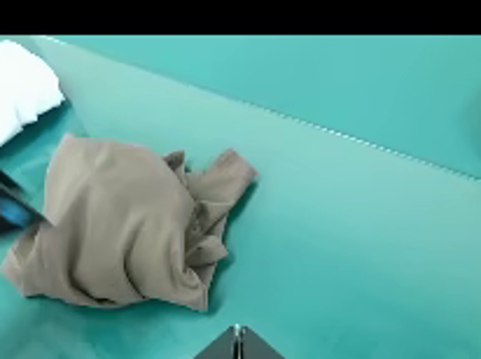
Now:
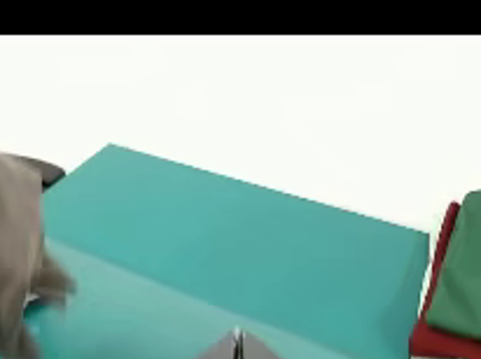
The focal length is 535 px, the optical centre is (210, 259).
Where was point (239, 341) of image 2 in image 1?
on the gripper
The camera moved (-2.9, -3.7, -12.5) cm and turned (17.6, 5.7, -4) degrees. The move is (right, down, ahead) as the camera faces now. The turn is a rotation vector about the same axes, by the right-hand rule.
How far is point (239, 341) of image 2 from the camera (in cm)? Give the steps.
Same point in image 1: it moves with the camera, so can't triangulate
Depth ≈ 15.7 cm
